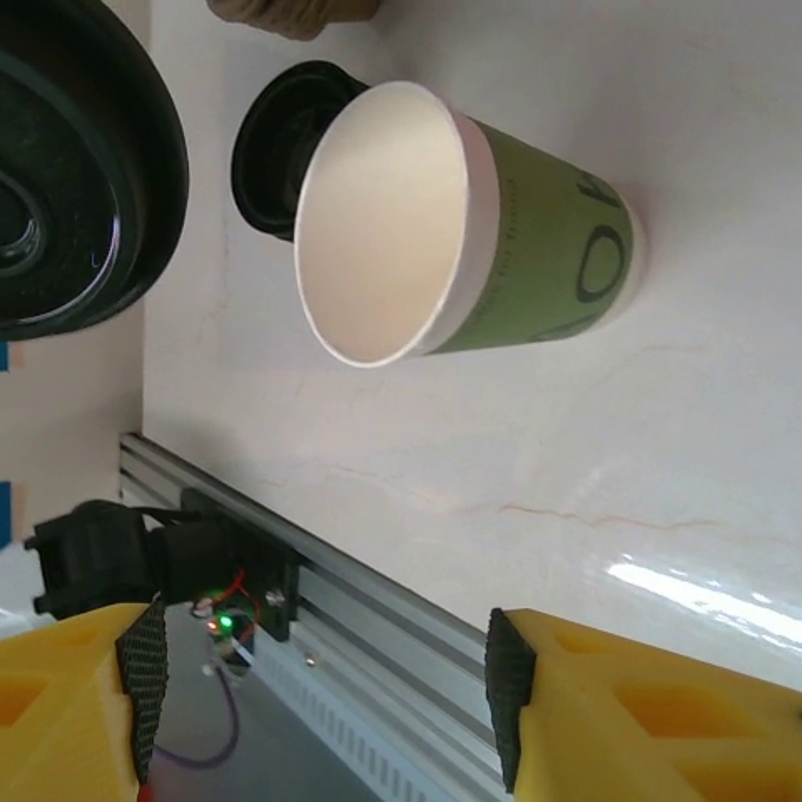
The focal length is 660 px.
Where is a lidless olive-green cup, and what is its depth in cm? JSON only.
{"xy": [485, 234], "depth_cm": 18.0}
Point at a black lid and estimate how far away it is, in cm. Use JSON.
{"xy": [29, 208], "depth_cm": 13.0}
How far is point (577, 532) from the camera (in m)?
0.27
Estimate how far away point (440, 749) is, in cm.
34.9
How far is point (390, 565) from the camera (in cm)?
37.8
